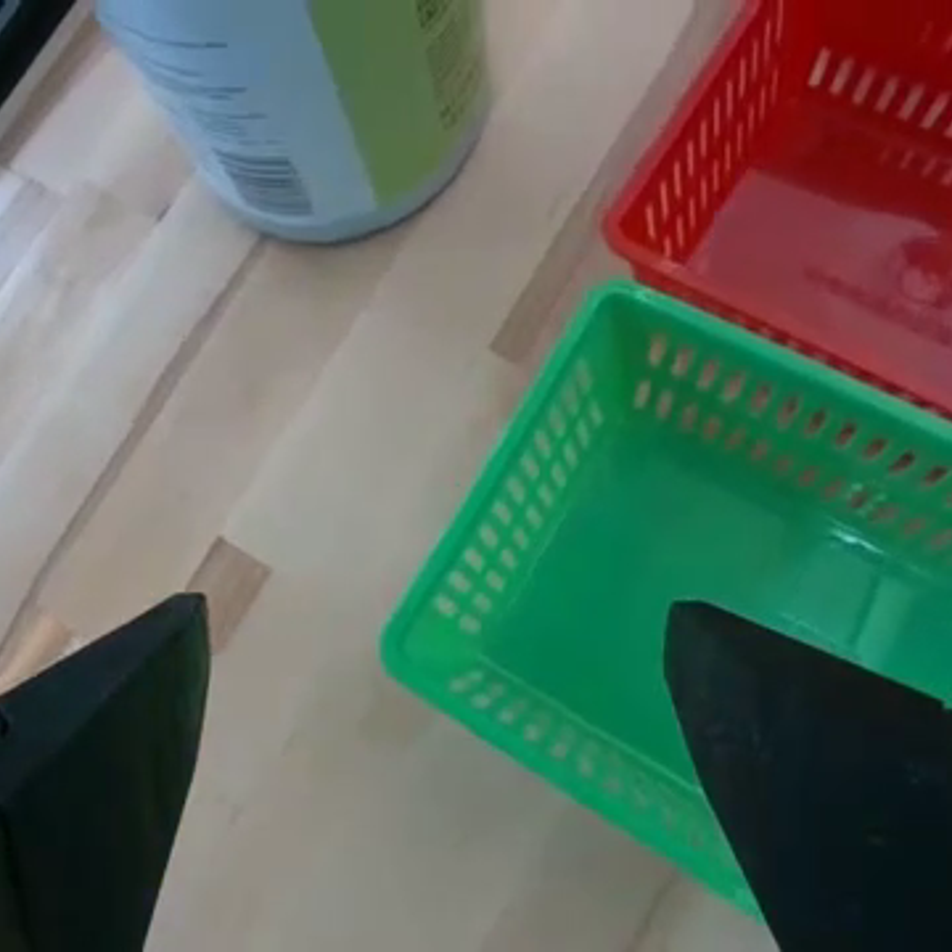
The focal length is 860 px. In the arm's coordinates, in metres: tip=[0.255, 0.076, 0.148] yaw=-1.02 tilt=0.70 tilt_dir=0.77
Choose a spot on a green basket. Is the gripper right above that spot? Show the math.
Green basket: at (710, 474)
Going straight down, the gripper lands at: (481, 697)
Offset right in the picture ≈ 0.066 m
Offset up in the picture ≈ 0.066 m
Picture right, in the arm's axes = (cos(yaw), sin(yaw)) = (cos(-1.02), sin(-1.02)) = (0.523, -0.852)
Picture up, in the arm's axes = (-sin(yaw), cos(yaw)) = (0.852, 0.523)
Move = offset right * picture right + offset up * picture up = 0.066 * (0.523, -0.852) + 0.066 * (0.852, 0.523) = (0.091, -0.022) m
New position = tip + move = (0.255, 0.076) + (0.091, -0.022) = (0.346, 0.054) m
Distance to move = sqrt(0.091^2 + (-0.022)^2) = 0.094 m
Lined up (within 0.02 m)? 0.094 >= 0.02, so no
